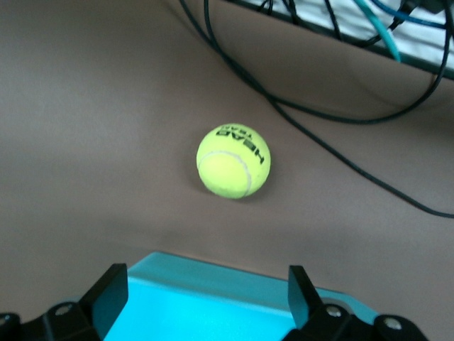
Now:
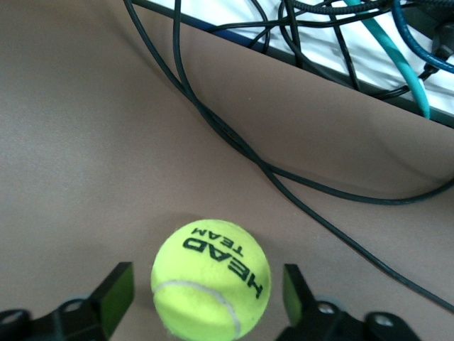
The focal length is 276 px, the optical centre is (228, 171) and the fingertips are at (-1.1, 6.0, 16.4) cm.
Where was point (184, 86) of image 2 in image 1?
[212, 41]
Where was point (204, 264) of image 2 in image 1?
[229, 141]
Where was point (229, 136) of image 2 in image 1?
[243, 75]
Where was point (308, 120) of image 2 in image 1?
[301, 64]
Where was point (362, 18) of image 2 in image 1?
out of view
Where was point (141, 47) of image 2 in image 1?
[181, 14]
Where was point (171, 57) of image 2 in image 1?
[202, 20]
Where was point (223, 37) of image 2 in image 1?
[238, 4]
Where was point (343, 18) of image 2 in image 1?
out of view
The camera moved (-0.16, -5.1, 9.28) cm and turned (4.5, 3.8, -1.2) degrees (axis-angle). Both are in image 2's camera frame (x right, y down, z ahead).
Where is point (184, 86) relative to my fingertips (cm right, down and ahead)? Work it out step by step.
Same point in image 1: (212, 41)
Lens distortion: small
Corrected for the turn = (212, 41) rotated by (-4.5, -3.8, 1.2) degrees = (197, 65)
Disparity in y = 65 - 86 = -21 px
Pixels from centre = 65 - 171 = -106 px
Depth = (focal length × move down - pixels from centre × move ahead) / disparity = (276 × (-5.1) - (-106) × 9.28) / (-21) = (-1407.6 - (-983.68)) / (-21) = -423.92 / (-21) = 20.2 cm
Right of the camera = (x - centre x) × depth / focal length = (184 - 228) × 20.2 / 276 = -3.2 cm
Down from the camera = (y - centre y) × depth / focal length = (86 - 171) × 20.2 / 276 = -6.2 cm
Offset = (right, down, depth) - fingertips = (-3.2, -6.2, 20.2) - (-1.1, 6.0, 16.4) = (-2.1, -12.2, 3.8) cm
Would the fingertips close on that exact spot? no
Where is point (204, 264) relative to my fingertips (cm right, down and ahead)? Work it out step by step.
Same point in image 1: (229, 141)
Lens distortion: small
Corrected for the turn = (229, 141) rotated by (-4.5, -3.8, 1.2) degrees = (211, 163)
Disparity in y = 163 - 264 = -101 px
Pixels from centre = 163 - 171 = -8 px
Depth = (focal length × move down - pixels from centre × move ahead) / disparity = (276 × (-5.1) - (-8) × 9.28) / (-101) = (-1407.6 - (-74.24)) / (-101) = -1333.36 / (-101) = 13.2 cm
Right of the camera = (x - centre x) × depth / focal length = (204 - 228) × 13.2 / 276 = -1.1 cm
Down from the camera = (y - centre y) × depth / focal length = (264 - 171) × 13.2 / 276 = 4.4 cm
Offset = (right, down, depth) - fingertips = (-1.1, 4.4, 13.2) - (-1.1, 6.0, 16.4) = (0.0, -1.6, -3.2) cm
Would the fingertips close on that exact spot? no
